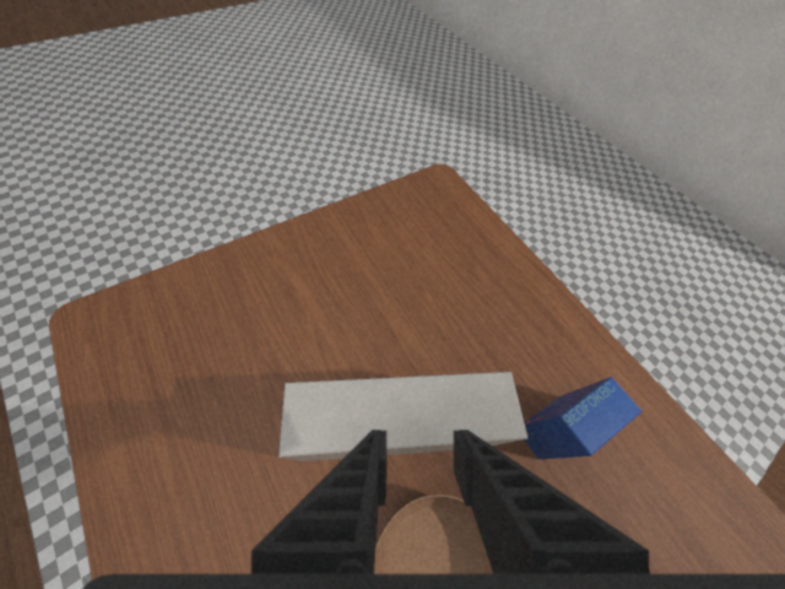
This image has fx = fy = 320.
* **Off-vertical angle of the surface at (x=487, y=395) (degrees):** 90°
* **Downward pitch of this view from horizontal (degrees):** 61°
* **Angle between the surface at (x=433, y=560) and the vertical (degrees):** 90°
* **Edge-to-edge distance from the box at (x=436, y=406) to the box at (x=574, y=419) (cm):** 3 centimetres
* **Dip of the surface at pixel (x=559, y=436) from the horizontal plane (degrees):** 90°
